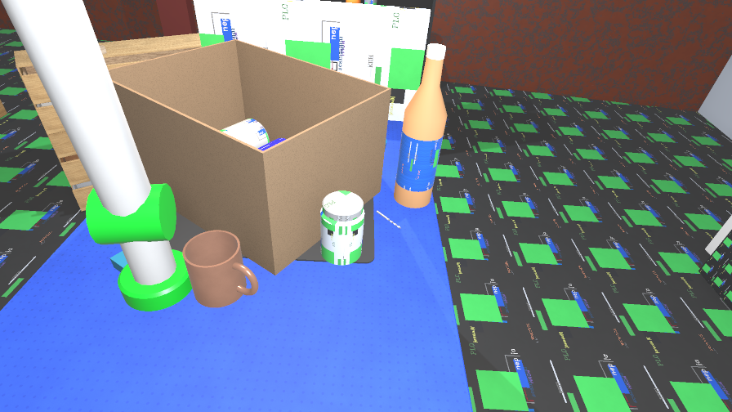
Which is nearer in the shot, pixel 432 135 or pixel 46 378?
pixel 46 378

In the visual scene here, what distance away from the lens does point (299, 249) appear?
2.173 ft

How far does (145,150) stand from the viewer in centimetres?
69.4

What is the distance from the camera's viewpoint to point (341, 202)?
61.7cm

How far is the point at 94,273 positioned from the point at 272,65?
505 millimetres

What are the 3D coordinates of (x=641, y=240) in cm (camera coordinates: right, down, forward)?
(136.9, 17.2, 200.1)

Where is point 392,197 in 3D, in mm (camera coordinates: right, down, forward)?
(54, -18, 827)

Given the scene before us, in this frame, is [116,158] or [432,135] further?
[432,135]

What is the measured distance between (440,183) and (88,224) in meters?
1.971

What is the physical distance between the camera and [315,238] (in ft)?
2.269

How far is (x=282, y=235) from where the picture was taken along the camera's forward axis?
605 millimetres

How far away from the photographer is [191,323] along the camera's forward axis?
558 millimetres

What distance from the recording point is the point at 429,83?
2.207 ft

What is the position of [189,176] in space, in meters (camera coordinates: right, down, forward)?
(-0.283, -0.048, 0.645)

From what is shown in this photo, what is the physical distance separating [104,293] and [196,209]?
182 millimetres

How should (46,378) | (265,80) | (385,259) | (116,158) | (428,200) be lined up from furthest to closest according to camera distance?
(265,80) > (428,200) > (385,259) > (46,378) > (116,158)

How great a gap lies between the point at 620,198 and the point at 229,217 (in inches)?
92.63

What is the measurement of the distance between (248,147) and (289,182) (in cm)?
8.2

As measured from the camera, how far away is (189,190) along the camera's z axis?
2.196 ft

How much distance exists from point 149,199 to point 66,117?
0.131 meters

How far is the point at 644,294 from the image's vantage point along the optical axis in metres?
1.712

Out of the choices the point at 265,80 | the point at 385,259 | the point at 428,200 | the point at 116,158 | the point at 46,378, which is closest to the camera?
the point at 116,158

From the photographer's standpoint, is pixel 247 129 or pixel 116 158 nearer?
pixel 116 158
